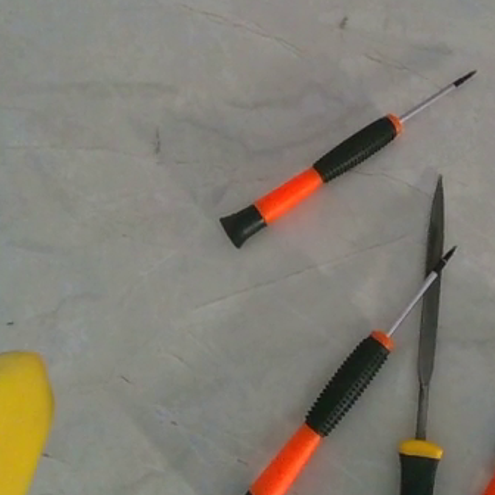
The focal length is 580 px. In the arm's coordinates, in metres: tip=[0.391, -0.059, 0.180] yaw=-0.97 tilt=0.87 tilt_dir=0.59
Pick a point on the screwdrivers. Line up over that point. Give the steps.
Screwdrivers: at (316, 171)
Going straight down, the gripper lands at: (331, 407)
Gap right in the image ≈ -0.007 m
Gap up in the image ≈ 0.099 m
Image right, in the arm's axes = (cos(yaw), sin(yaw)) = (cos(-0.97), sin(-0.97)) = (0.565, -0.825)
Image up, in the arm's axes = (-sin(yaw), cos(yaw)) = (0.825, 0.565)
Move = gap right * image right + gap up * image up = -0.007 * (0.565, -0.825) + 0.099 * (0.825, 0.565) = (0.078, 0.062) m
Target = tip + move = (0.391, -0.059) + (0.078, 0.062) = (0.469, 0.003) m
Distance to move = sqrt(0.078^2 + 0.062^2) = 0.100 m
Lined up before moving (within 0.02 m)? 0.100 >= 0.02, so no
